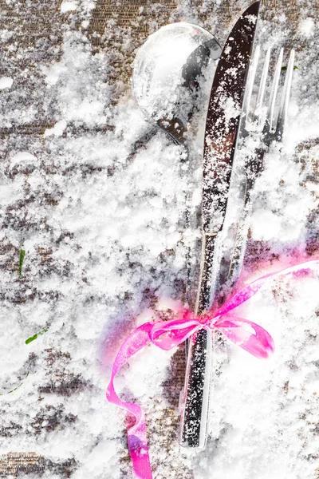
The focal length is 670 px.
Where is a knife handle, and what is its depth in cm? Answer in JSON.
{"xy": [199, 359], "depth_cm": 33.4}
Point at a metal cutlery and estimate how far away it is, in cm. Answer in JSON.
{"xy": [265, 140], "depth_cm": 33.6}
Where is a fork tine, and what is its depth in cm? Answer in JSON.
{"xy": [285, 97], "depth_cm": 33.2}
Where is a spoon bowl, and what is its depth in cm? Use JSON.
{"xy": [172, 75], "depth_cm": 33.5}
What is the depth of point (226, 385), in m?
0.351
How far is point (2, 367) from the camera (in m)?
0.348
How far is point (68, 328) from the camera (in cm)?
34.9
